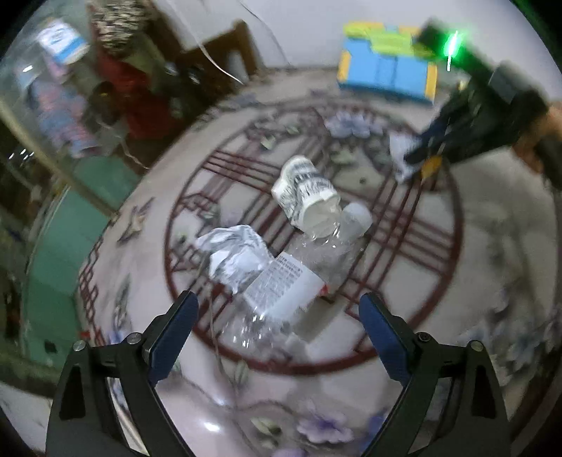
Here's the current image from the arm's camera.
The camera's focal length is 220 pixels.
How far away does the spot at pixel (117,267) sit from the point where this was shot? Approximately 33.9 centimeters.
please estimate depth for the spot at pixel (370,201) Approximately 23.3 centimeters.
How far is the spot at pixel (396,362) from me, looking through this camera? Approximately 6.4 centimeters.
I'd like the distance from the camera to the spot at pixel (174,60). Approximately 65.4 centimeters.
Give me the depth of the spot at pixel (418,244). Approximately 18.9 centimeters.
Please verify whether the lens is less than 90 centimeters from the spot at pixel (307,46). Yes.
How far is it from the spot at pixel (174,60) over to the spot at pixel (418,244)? Approximately 108.7 centimeters.
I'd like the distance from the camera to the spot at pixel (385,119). Approximately 29.2 centimeters.
